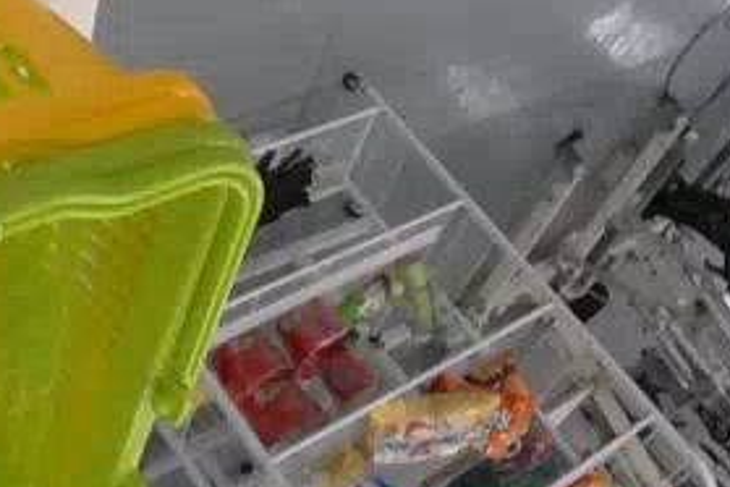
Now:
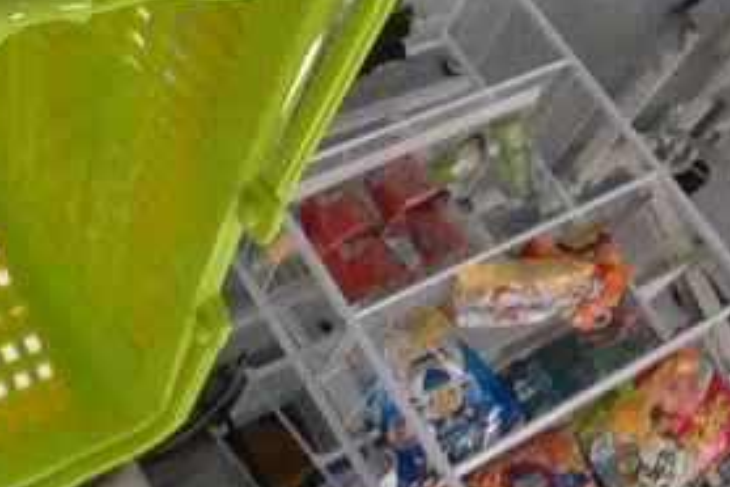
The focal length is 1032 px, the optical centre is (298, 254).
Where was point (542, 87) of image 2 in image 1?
[440, 228]
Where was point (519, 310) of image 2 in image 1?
[432, 444]
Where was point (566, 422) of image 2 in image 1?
out of view
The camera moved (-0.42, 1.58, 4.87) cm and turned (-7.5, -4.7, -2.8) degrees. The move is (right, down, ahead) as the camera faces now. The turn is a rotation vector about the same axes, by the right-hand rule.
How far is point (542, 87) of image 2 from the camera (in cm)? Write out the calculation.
In image 1: (440, 228)
Lens distortion: small
With the camera's turn undone = (440, 228) rotated by (7.5, 4.7, 2.8) degrees = (534, 99)
Shift in y = 99 - 87 = 12 px
Pixels from centre = 99 - 254 = -155 px
Depth = (focal length * move down - pixels from centre * move ahead) / shift = (1032 * 1.58 - (-155) * 4.87) / 12 = (1630.56 - (-754.85)) / 12 = 2385.41 / 12 = 198.8 cm
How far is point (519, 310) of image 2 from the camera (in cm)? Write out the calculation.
In image 1: (432, 444)
Lens distortion: small
With the camera's turn undone = (432, 444) rotated by (7.5, 4.7, 2.8) degrees = (510, 317)
Shift in x = 510 - 519 = -9 px, too small to triangulate
Depth by eye: about 175.1 cm
